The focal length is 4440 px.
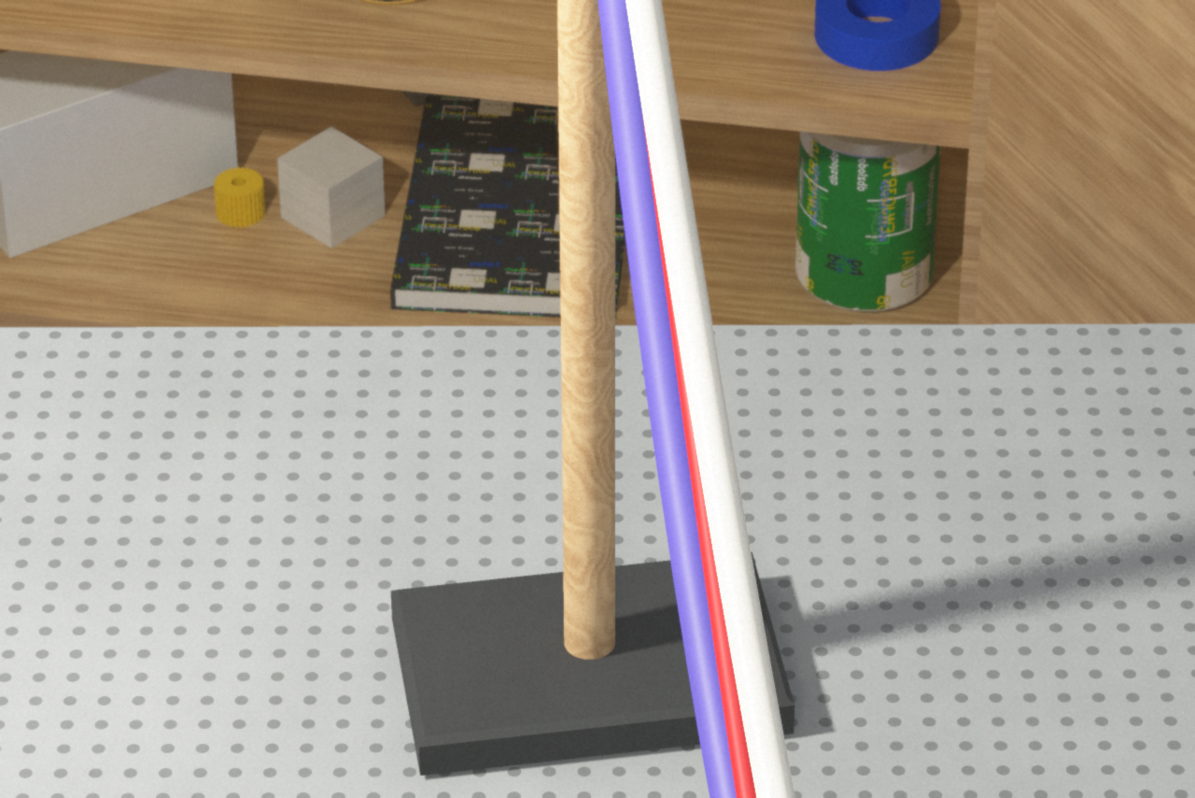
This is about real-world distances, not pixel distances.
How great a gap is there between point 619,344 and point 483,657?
165mm

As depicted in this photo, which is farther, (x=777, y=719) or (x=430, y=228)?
(x=430, y=228)

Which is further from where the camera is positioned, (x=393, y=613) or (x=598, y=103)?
(x=393, y=613)

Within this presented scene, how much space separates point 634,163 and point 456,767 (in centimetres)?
25.7

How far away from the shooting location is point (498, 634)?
1.267m

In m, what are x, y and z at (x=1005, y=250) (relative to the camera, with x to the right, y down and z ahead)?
(0.202, -0.073, 2.196)

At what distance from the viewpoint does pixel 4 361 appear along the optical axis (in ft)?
4.546

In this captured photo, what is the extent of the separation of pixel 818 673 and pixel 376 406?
178 mm

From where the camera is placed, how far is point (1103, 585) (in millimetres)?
1304

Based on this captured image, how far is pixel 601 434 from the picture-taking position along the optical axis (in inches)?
47.50

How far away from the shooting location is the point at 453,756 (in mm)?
1238

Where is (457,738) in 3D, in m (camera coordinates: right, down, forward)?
(-0.039, 0.094, 1.235)

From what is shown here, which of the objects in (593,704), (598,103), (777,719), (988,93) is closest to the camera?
(777,719)

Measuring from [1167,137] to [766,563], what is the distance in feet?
2.493

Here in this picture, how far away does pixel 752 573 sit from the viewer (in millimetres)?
965

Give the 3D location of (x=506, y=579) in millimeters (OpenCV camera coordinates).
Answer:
(-26, 52, 1284)

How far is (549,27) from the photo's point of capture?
2238 mm

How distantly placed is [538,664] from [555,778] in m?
0.034

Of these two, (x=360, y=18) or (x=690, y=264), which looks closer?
(x=690, y=264)

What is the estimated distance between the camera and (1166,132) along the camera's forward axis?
2.022 metres

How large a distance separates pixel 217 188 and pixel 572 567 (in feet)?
3.942

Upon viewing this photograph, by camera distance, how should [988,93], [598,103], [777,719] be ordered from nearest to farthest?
[777,719], [598,103], [988,93]

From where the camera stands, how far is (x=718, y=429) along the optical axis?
0.978 meters
